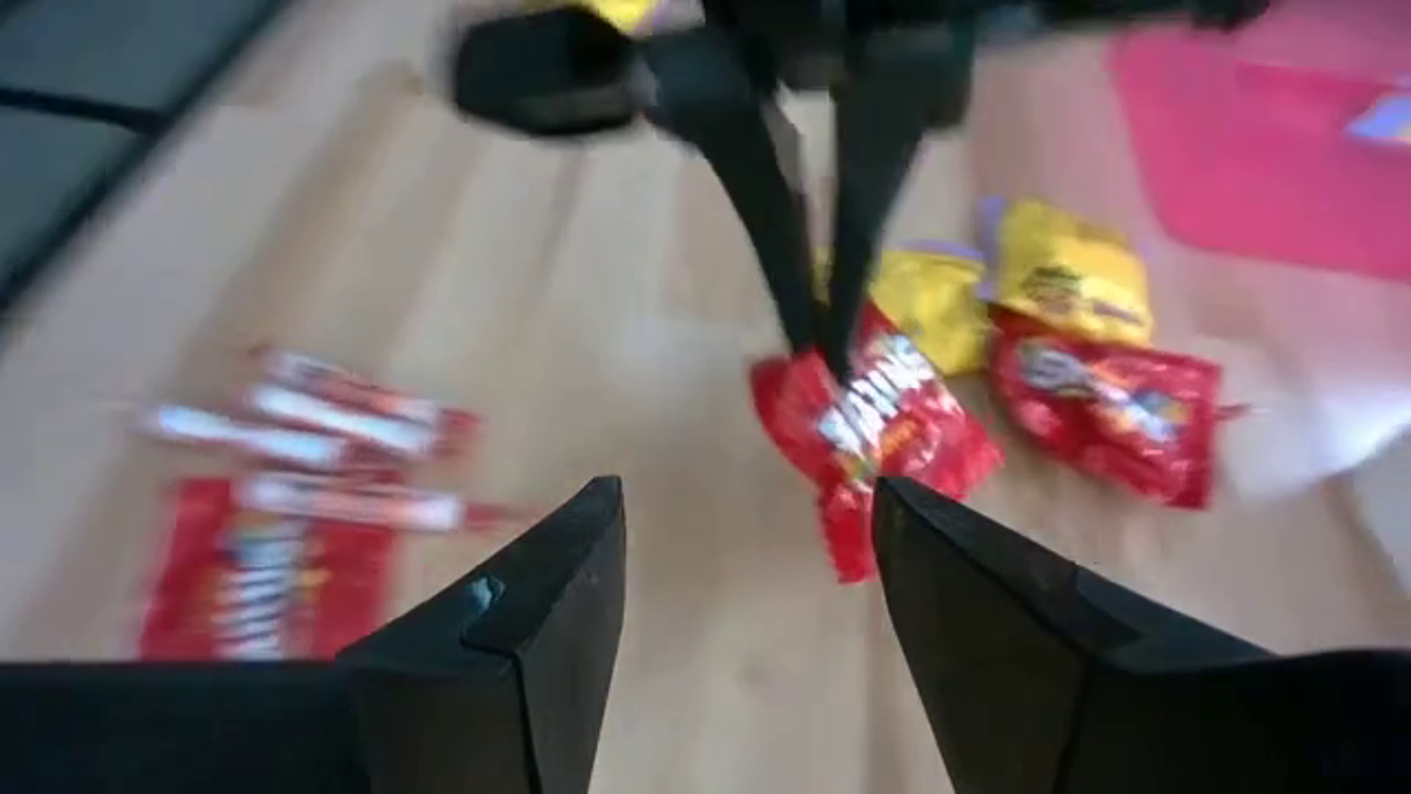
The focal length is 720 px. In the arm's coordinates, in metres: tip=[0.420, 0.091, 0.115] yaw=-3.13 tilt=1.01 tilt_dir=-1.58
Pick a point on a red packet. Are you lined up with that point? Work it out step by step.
Red packet: at (889, 426)
Where the gripper would land, going straight down: (725, 713)
Gap right in the image ≈ 0.043 m
Gap up in the image ≈ 0.059 m
Image right, in the arm's axes = (cos(yaw), sin(yaw)) = (cos(-3.13), sin(-3.13)) = (-1.000, -0.012)
Image up, in the arm's axes = (-sin(yaw), cos(yaw)) = (0.012, -1.000)
Move = gap right · image right + gap up · image up = 0.043 · (-1.000, -0.012) + 0.059 · (0.012, -1.000) = (-0.042, -0.060) m
Goal = tip + move = (0.420, 0.091) + (-0.042, -0.060) = (0.378, 0.031) m
Distance to move = √((-0.042)² + (-0.060)²) = 0.073 m
Lined up (within 0.02 m)? 0.073 ≥ 0.02, so no
